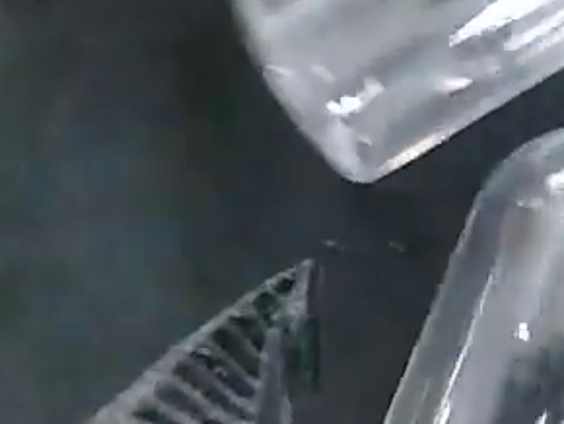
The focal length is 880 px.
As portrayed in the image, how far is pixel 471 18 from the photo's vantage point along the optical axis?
13.0 cm

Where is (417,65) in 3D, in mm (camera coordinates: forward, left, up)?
(134, -21, 23)

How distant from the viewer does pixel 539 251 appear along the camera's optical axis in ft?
0.41

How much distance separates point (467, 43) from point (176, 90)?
65 mm

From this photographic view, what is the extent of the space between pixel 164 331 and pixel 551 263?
8.5 cm

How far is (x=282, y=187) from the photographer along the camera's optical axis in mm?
169

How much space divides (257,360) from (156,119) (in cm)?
7.9

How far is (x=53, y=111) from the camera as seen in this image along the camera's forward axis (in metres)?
0.18

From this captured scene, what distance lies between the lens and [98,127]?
18.1 centimetres

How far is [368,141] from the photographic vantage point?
5.48 inches

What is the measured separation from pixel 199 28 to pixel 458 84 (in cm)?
5.9

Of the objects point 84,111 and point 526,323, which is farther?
point 84,111

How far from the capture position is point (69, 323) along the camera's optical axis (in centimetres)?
18.7

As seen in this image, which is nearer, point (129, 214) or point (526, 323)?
point (526, 323)

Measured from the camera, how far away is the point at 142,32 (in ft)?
0.57

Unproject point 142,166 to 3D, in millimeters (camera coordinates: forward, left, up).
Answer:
(178, 27, 9)

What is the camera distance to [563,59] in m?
0.13

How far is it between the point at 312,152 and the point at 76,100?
0.05m

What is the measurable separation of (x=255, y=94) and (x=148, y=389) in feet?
0.26

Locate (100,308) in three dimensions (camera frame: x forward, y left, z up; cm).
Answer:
(18.5, 3.6, -1.9)

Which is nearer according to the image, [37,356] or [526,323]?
[526,323]
